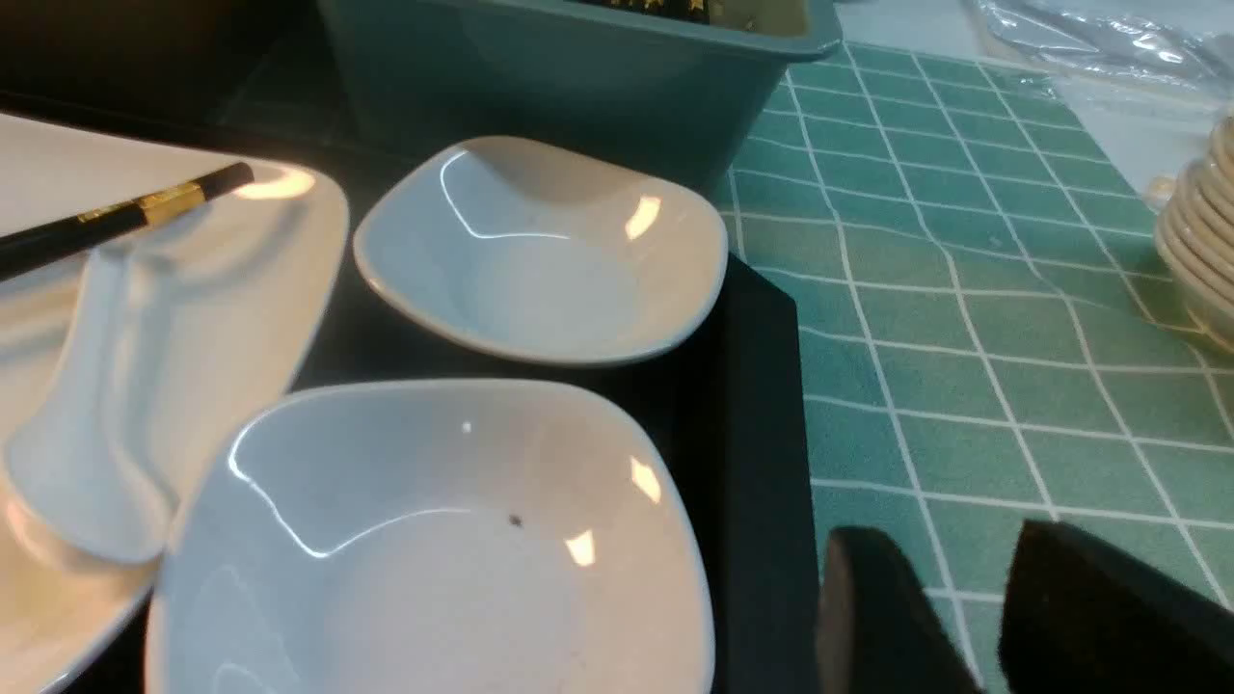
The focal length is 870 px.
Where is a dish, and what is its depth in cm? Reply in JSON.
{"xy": [435, 538], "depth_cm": 24.4}
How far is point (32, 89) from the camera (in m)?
0.36
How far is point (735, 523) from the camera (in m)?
0.23
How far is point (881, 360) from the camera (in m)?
0.34
